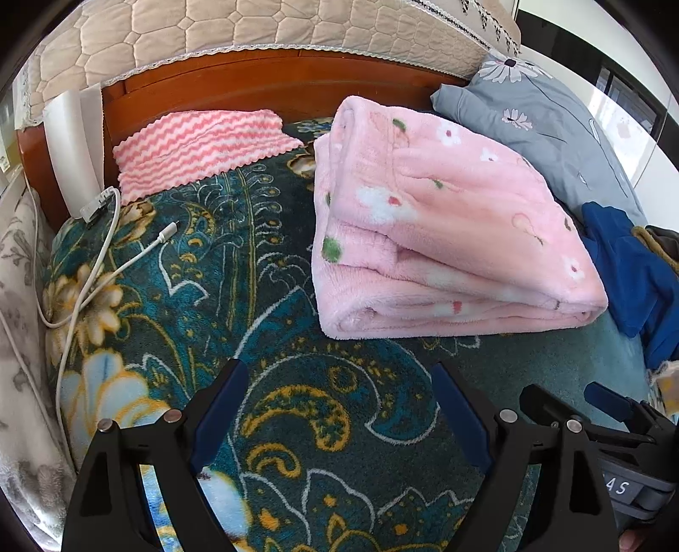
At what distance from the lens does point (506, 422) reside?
0.061m

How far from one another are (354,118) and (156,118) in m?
0.272

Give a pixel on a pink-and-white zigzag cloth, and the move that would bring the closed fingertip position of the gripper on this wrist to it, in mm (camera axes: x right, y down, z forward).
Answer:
[200, 149], offset (-158, -199, 105)

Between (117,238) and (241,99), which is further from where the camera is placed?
(241,99)

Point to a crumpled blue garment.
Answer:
(628, 272)

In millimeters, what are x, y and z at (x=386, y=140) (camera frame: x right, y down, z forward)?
(33, -105, 157)

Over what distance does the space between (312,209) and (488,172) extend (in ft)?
0.552

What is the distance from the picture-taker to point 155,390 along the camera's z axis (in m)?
0.113

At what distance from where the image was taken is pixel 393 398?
14.2cm

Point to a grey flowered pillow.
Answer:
[543, 128]

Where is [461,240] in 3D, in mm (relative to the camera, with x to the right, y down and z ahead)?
(67, -28, 129)

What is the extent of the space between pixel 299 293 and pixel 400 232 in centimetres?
7.9

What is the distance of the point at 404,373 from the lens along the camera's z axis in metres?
0.153

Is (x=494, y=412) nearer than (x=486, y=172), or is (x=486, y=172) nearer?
(x=494, y=412)

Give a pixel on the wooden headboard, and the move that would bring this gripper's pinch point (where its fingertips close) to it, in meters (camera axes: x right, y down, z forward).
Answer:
(255, 85), offset (-0.122, -0.338, 0.149)

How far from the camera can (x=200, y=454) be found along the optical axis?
5.6 centimetres

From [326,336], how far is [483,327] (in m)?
0.117

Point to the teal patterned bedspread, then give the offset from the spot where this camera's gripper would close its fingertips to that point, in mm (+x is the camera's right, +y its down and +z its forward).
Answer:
(297, 425), offset (-21, 35, -7)

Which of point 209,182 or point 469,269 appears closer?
point 469,269

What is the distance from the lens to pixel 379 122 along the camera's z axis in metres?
0.156

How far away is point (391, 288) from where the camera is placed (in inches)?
5.34

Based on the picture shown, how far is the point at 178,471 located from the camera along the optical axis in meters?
0.044
